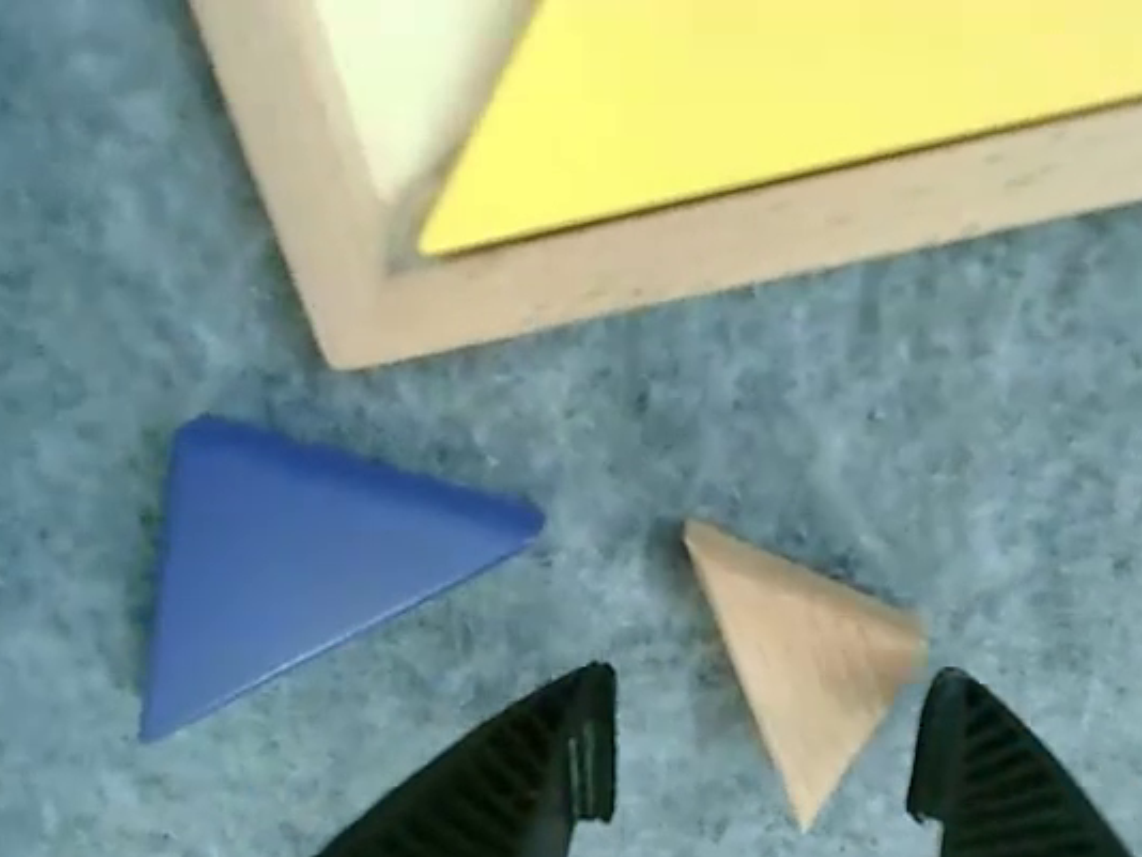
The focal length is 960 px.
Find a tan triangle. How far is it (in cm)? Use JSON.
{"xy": [822, 657], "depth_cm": 12.4}
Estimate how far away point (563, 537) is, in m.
0.13
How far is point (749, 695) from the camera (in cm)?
12.7
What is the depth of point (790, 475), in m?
0.12
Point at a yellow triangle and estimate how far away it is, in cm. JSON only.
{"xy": [634, 105], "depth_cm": 9.8}
